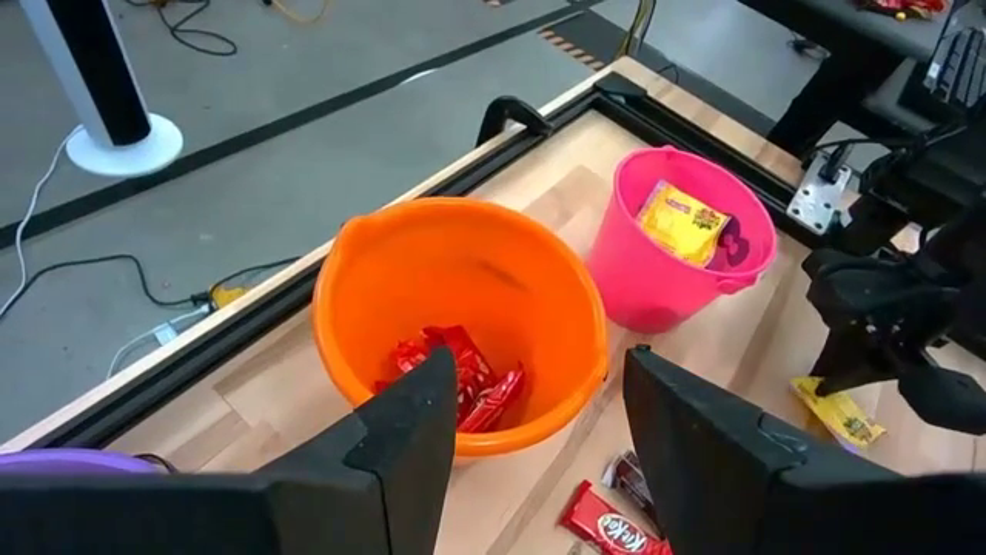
In this image, would the yellow packet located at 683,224 be right or left of the orange bucket located at 442,261? right
Is advancing the gripper 12 centimeters enough to take its fingertips past the orange bucket located at 442,261? Answer yes or no. no
